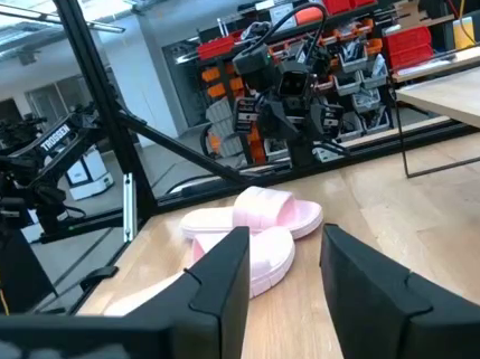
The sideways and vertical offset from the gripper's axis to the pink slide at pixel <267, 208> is 1.7 cm to the right and 17.0 cm down.
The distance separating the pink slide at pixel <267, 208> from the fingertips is 42.0 cm.
